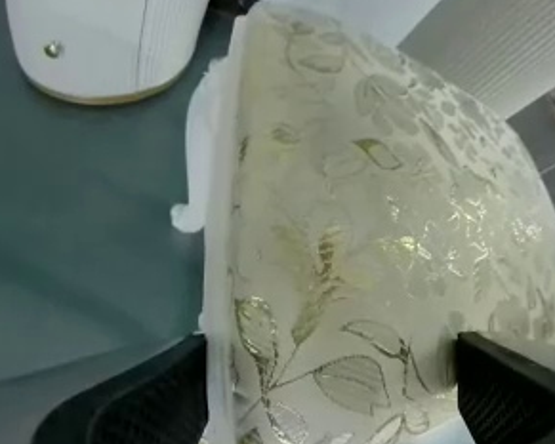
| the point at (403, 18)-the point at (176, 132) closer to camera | point at (176, 132) |
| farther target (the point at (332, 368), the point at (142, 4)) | point at (142, 4) |
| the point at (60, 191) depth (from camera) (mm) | 357 |
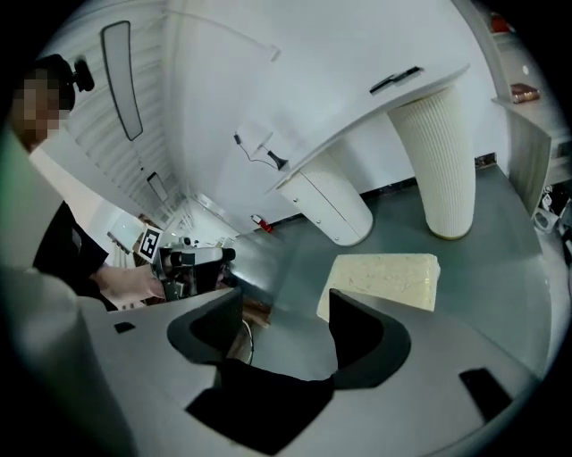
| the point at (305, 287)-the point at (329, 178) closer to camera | point at (329, 178) |
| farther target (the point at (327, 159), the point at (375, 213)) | point at (375, 213) |
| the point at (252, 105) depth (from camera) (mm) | 850 |
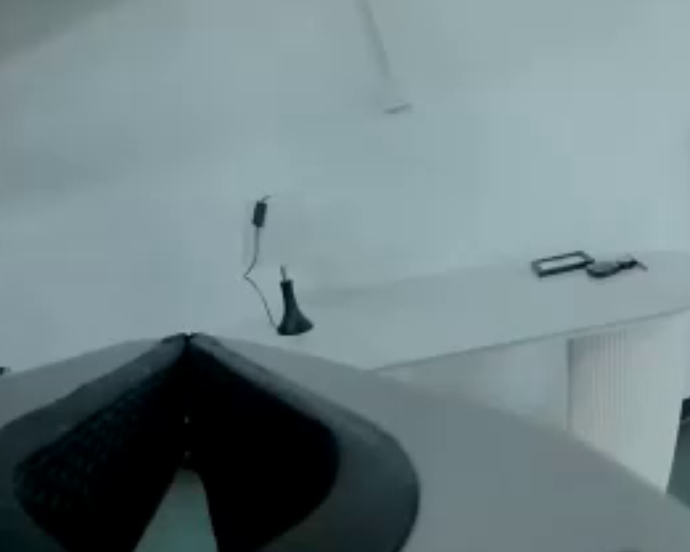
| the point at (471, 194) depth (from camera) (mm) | 1316 |
